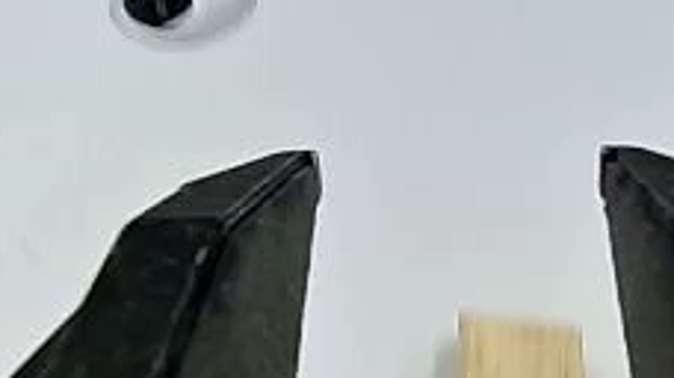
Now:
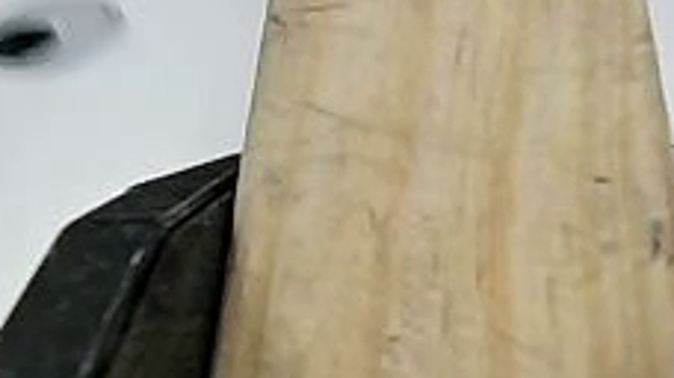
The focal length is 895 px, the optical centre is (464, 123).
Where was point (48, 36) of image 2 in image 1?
[184, 1]
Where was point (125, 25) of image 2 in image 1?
[258, 2]
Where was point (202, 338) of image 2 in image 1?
on the gripper
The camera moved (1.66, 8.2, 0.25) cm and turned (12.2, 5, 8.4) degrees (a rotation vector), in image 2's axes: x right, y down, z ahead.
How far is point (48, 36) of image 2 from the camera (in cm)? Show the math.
Same point in image 1: (184, 1)
Lens distortion: small
Without the rotation = (184, 1) rotated by (-12.2, -5, -8.4) degrees = (95, 240)
Disparity in y = 240 − 36 = 204 px
Pixels from centre = 240 − 123 = 117 px
Depth = (focal length × move down − pixels from centre × move ahead) ÷ disparity = (895 × 8.2 − 117 × 0.25) ÷ 204 = (7339 − 29.25) ÷ 204 = 7309.75 ÷ 204 = 35.8 cm
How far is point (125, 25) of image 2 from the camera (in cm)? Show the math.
Same point in image 1: (258, 2)
Lens distortion: small
Without the rotation = (258, 2) rotated by (-12.2, -5, -8.4) degrees = (173, 230)
Disparity in y = 230 − 25 = 205 px
Pixels from centre = 230 − 123 = 107 px
Depth = (focal length × move down − pixels from centre × move ahead) ÷ disparity = (895 × 8.2 − 107 × 0.25) ÷ 205 = (7339 − 26.75) ÷ 205 = 7312.25 ÷ 205 = 35.7 cm
